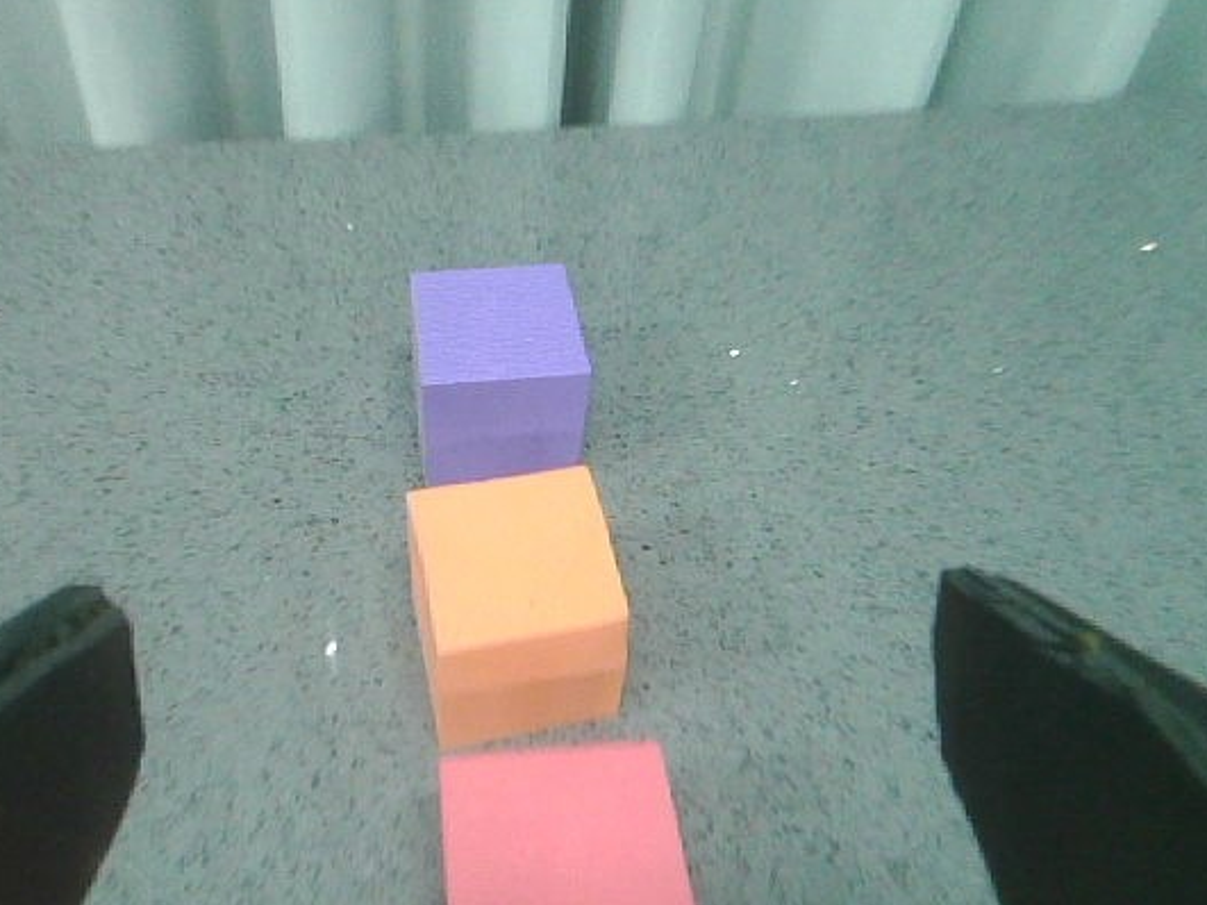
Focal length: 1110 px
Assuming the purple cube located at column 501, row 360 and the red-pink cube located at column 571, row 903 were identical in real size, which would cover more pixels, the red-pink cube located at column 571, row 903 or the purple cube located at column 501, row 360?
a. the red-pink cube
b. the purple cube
a
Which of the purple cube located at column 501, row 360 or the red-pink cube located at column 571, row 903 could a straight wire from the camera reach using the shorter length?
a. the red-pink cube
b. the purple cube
a
